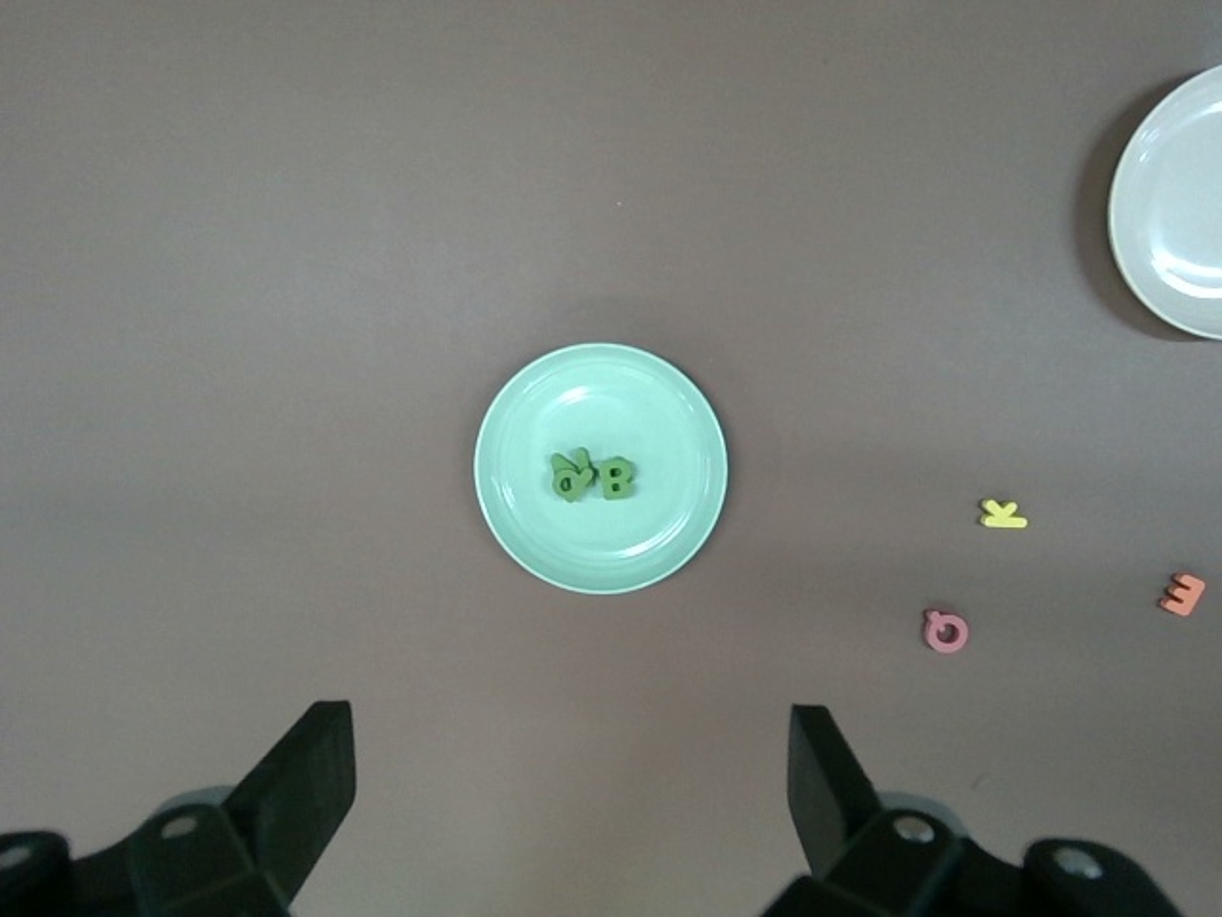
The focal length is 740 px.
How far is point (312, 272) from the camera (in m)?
0.599
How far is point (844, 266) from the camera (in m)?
0.579
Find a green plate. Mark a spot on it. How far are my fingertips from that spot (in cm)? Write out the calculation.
Where the fingertips would meet: at (570, 746), depth ≈ 16.4 cm
Green plate: at (608, 400), depth ≈ 59.8 cm
Forward = object depth − fingertip depth = 59.8 − 16.4 = 43.4 cm
Right of the fingertips ≈ 0.3 cm
Down from the fingertips ≈ -11.6 cm
Straight-line distance = √(forward² + right² + down²) = √(43.4² + 0.3² + (-11.6)²) = 44.9 cm
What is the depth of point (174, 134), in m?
0.588
